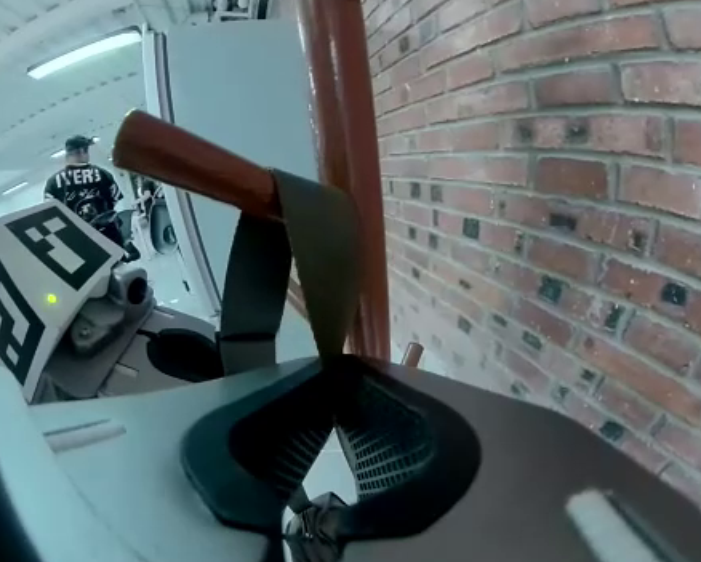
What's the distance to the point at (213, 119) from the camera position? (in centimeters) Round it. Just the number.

48

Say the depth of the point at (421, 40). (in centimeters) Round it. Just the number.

34

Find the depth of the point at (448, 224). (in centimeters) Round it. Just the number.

50

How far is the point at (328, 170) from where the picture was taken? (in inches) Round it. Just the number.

4

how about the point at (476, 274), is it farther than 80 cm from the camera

no

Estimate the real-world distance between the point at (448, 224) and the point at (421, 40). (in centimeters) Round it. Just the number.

40

